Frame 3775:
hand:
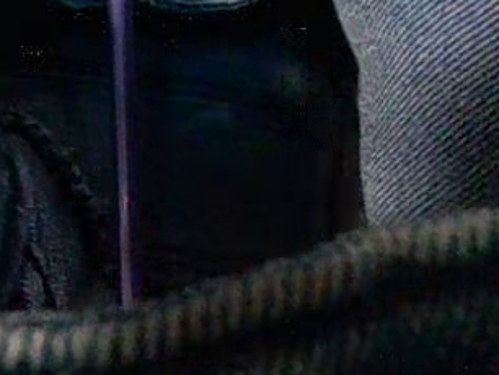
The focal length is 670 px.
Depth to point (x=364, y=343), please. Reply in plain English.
Roughly 5.9 centimeters from the viewpoint.
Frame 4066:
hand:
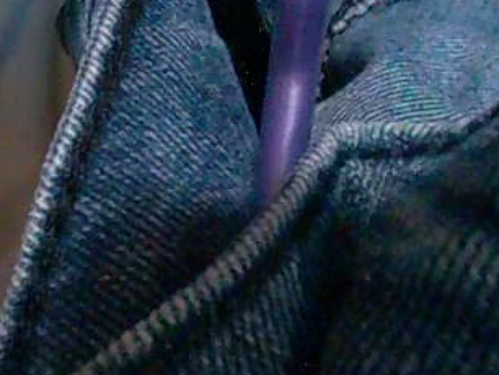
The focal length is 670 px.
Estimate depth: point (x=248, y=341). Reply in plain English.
Roughly 6.6 centimeters.
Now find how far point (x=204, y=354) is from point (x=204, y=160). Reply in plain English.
approx 2.2 centimeters
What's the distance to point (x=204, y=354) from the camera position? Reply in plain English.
Looks like 6.5 centimeters.
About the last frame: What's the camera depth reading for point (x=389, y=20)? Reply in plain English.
Maybe 9.9 centimeters.
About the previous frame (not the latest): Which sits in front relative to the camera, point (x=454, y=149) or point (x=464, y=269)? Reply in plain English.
The closer one is point (x=464, y=269).
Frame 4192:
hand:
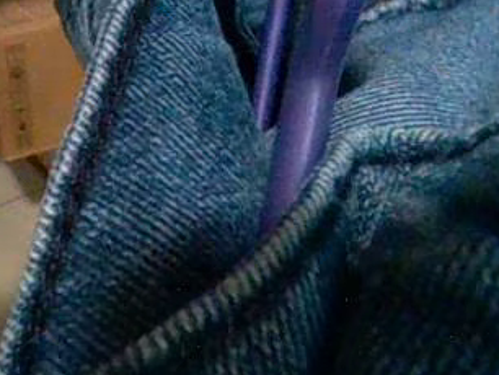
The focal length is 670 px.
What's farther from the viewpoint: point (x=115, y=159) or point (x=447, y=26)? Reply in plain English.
Point (x=447, y=26) lies farther out.
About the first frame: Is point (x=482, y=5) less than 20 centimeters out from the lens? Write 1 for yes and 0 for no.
1
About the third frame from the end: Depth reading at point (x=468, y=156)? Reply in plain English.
Maybe 8.7 centimeters.
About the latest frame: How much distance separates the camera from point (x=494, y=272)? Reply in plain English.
About 6.7 centimeters from the camera.
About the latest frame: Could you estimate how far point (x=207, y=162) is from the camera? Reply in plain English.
That's 7.6 centimeters.
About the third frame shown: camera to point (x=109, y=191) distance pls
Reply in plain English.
Roughly 7.0 centimeters from the viewpoint.
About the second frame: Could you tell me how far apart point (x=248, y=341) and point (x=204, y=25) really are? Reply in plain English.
3.9 centimeters or so.
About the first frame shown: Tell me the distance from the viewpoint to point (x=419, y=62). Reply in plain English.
Approximately 9.0 centimeters.
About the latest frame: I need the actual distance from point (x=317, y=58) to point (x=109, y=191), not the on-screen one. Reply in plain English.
Looks like 3.1 centimeters.
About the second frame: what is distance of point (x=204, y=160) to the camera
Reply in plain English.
Maybe 7.6 centimeters.
